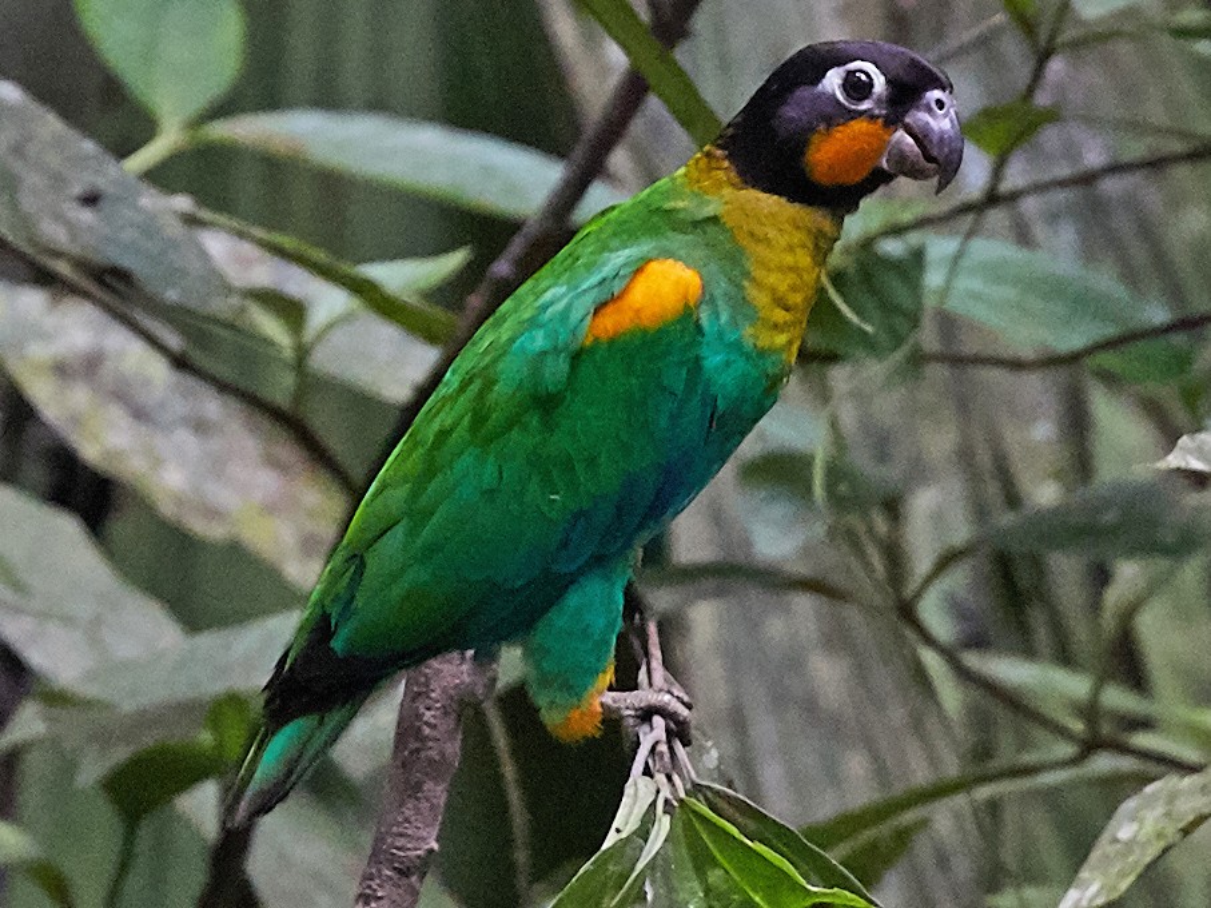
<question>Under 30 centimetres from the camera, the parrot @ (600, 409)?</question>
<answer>nope</answer>
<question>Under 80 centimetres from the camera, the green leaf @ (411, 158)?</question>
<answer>yep</answer>
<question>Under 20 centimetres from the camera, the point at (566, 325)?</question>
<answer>nope</answer>
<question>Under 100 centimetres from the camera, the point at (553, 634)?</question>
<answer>yep</answer>
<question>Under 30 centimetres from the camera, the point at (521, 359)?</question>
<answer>nope</answer>
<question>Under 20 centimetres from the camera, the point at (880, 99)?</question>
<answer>nope</answer>
